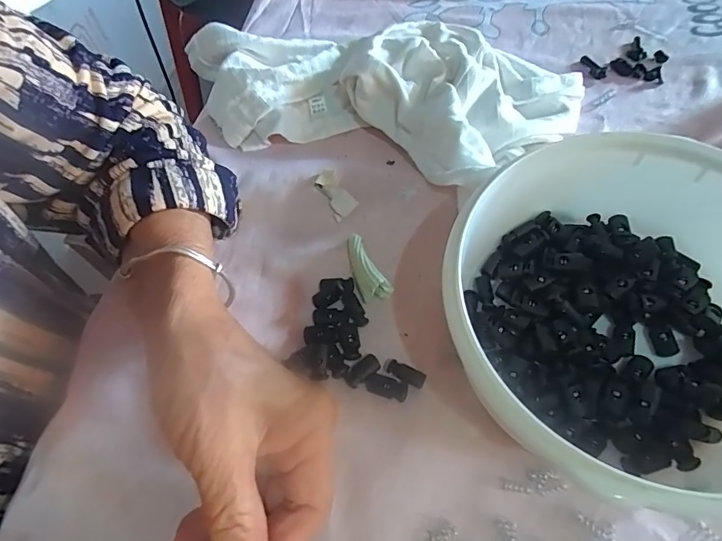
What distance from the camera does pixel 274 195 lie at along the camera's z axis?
1.001ft

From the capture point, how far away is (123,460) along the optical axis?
228 millimetres

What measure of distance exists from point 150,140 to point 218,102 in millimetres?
98

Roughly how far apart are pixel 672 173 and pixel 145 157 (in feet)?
0.936

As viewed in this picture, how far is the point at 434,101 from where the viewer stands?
0.305 metres

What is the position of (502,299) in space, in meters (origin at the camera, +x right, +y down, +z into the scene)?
(0.082, 0.017, 0.254)

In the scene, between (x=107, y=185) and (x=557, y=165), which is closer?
(x=557, y=165)

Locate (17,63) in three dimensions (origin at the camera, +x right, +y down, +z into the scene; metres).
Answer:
(-0.162, -0.098, 0.210)

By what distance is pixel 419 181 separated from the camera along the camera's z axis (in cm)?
30.4

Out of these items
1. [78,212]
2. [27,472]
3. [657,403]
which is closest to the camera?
[657,403]

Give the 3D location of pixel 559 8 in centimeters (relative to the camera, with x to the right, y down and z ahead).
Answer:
(18.4, -24.2, 40.3)

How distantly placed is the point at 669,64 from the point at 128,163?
411mm

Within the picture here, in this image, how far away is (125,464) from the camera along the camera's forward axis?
22.7 centimetres

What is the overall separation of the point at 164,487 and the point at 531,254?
229mm

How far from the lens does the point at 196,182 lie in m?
0.255

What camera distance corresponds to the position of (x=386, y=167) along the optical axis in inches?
12.33

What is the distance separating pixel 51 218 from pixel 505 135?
11.88 inches

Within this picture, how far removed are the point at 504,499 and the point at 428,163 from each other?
0.208 m

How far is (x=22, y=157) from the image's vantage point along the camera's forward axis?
23.3 cm

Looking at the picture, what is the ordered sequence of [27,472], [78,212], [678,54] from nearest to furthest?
[27,472] → [78,212] → [678,54]

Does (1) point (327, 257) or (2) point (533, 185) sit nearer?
(2) point (533, 185)

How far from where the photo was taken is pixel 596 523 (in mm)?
196

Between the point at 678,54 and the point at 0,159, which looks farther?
the point at 678,54
